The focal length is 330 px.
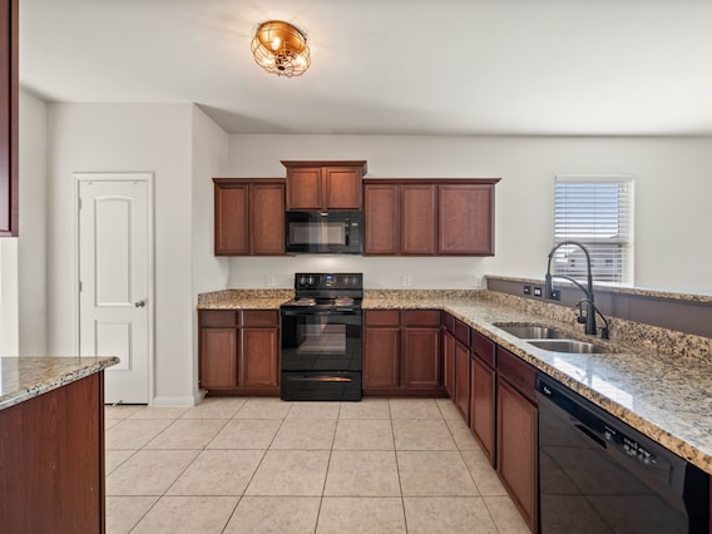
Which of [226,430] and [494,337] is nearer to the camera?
[494,337]

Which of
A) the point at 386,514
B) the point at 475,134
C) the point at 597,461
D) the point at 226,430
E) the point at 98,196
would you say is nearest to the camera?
the point at 597,461

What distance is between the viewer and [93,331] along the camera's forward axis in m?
3.30

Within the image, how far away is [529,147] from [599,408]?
145 inches

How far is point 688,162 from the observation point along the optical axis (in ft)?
12.6

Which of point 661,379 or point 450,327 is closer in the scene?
point 661,379

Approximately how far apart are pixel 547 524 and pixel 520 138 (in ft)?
12.6

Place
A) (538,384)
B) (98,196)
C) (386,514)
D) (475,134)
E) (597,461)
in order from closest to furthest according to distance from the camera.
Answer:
(597,461), (538,384), (386,514), (98,196), (475,134)

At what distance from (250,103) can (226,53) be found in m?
0.78

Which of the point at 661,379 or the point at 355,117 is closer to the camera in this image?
the point at 661,379

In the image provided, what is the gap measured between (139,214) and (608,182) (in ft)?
17.0

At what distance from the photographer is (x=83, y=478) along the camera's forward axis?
1.34 metres

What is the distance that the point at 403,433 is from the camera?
8.80 feet

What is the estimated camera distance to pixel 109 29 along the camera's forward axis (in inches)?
89.3

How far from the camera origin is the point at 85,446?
53.4 inches

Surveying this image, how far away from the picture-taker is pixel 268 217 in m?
3.69

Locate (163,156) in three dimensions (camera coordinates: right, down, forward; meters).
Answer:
(-1.83, -1.06, 3.28)

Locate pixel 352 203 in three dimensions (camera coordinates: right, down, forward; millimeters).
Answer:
(-26, -674, 3568)

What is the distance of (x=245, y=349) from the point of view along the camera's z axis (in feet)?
11.2

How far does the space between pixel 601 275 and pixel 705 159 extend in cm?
182

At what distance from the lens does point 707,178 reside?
381cm

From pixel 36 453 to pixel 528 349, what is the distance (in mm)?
1974

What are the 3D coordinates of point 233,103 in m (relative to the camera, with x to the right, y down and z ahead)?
(-1.16, -1.56, 3.25)
